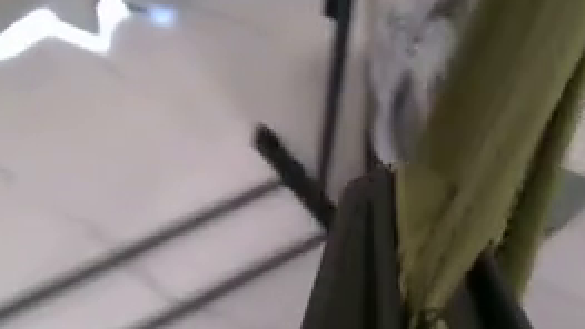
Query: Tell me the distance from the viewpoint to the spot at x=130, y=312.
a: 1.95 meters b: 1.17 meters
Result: b
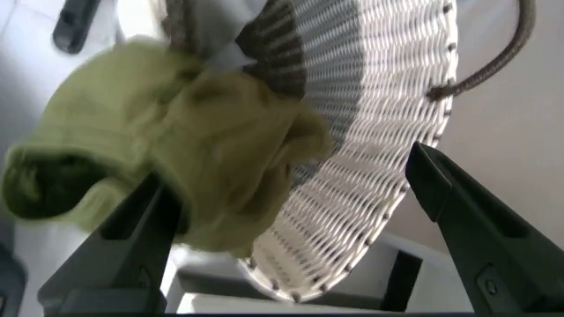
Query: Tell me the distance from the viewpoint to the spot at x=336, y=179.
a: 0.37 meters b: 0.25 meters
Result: a
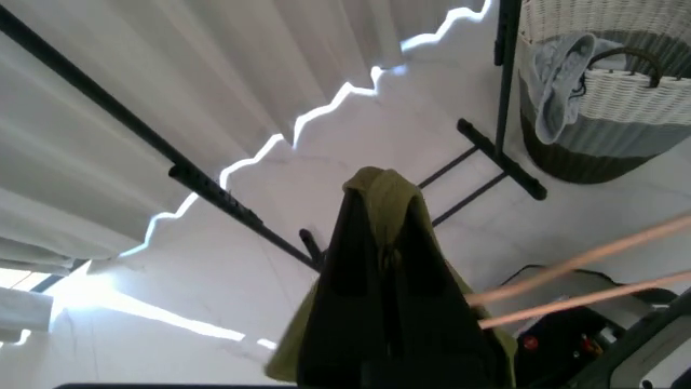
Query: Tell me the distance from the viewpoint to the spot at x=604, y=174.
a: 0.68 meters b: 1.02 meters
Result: b
